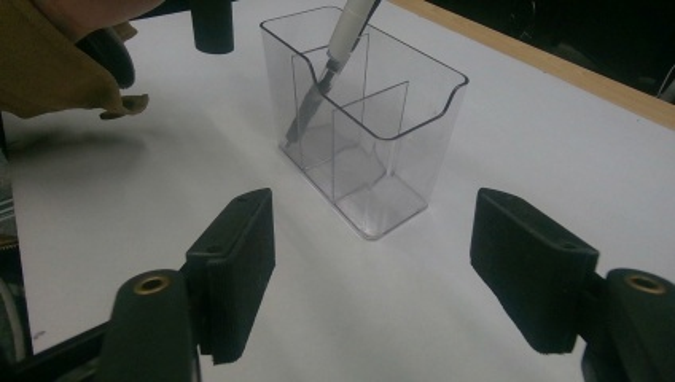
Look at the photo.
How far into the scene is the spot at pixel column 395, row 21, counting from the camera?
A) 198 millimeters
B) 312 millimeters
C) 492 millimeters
C) 492 millimeters
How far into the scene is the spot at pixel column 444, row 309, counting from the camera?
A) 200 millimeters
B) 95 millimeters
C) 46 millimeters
A) 200 millimeters
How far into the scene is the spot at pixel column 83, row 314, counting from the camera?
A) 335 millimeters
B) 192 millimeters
B) 192 millimeters
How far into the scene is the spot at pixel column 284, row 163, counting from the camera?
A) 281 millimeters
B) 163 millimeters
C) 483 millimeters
A) 281 millimeters
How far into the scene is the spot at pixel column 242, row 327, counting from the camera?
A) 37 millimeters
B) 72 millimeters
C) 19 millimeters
B) 72 millimeters
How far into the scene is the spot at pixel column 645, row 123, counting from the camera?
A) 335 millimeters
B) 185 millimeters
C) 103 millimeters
A) 335 millimeters
